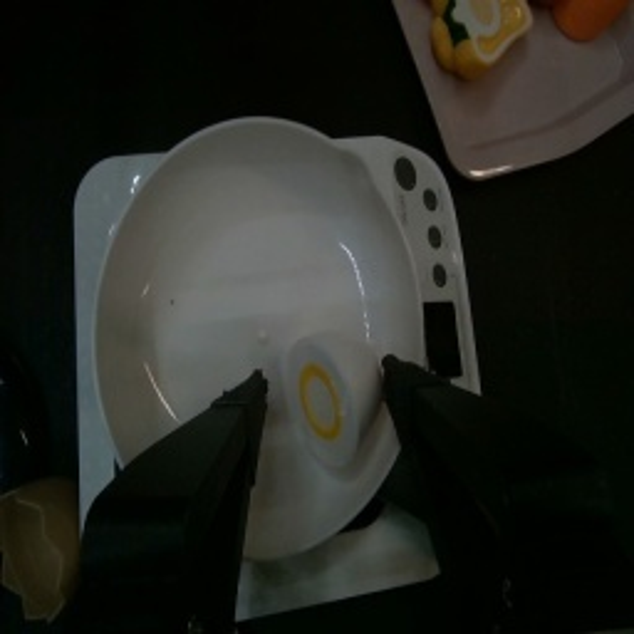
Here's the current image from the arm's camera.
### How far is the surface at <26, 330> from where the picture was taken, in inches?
About 6.4 inches.

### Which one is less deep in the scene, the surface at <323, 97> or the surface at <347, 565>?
The surface at <347, 565>.

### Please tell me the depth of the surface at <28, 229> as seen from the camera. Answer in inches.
About 6.6 inches.

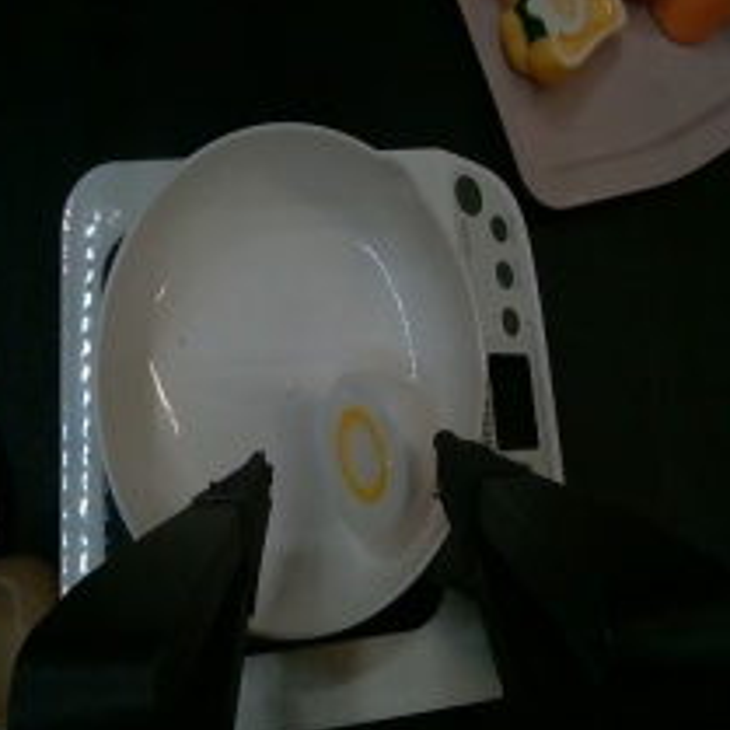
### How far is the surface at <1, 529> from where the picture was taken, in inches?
About 6.6 inches.

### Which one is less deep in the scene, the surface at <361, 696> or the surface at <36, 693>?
The surface at <36, 693>.

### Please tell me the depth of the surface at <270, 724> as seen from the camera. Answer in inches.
About 6.7 inches.

